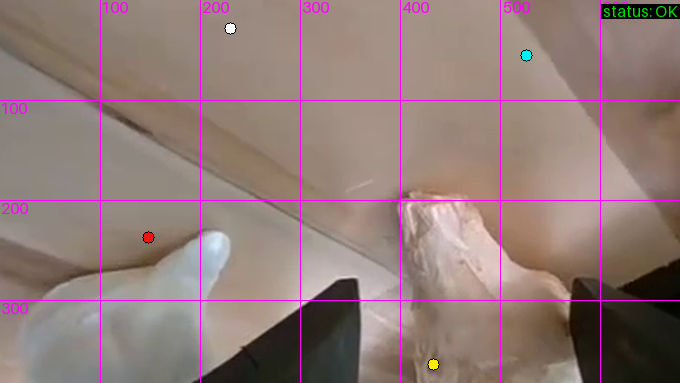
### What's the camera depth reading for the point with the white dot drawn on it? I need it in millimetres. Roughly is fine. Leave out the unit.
75

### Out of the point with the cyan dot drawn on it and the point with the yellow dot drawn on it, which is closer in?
point with the cyan dot drawn on it

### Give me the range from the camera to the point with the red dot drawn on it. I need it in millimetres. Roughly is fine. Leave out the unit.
105

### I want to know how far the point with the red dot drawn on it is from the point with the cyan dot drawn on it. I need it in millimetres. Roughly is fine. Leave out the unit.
72

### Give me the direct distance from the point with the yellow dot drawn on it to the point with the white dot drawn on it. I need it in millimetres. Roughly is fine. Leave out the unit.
72

